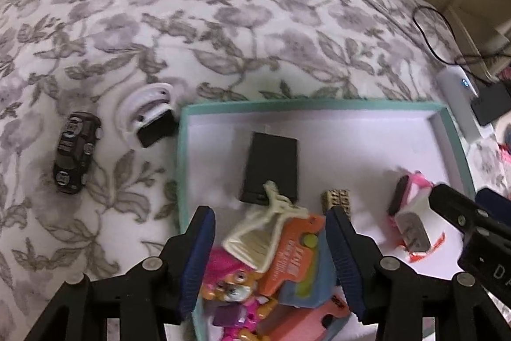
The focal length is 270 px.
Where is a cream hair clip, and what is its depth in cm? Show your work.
Position in the image: (257, 235)
Edges: (239, 260), (288, 198)
Apparent span = sqrt((288 - 239)^2 + (260 - 198)^2) = 79 px
Physical span: about 5.0 cm
Distance = focal length * physical span / apparent span = 270 * 5.0 / 79 = 17.1 cm
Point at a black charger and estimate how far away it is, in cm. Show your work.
Position in the image: (270, 167)
Edges: (245, 166), (298, 175)
Apparent span = sqrt((298 - 245)^2 + (175 - 166)^2) = 54 px
Physical span: about 4.0 cm
Distance = focal length * physical span / apparent span = 270 * 4.0 / 54 = 20.0 cm
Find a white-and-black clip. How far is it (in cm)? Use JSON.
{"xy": [151, 119], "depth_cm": 19.5}
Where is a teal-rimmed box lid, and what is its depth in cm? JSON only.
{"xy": [448, 125], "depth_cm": 26.8}
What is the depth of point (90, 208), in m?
0.18
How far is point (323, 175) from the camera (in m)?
0.23
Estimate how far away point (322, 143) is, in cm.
24.7
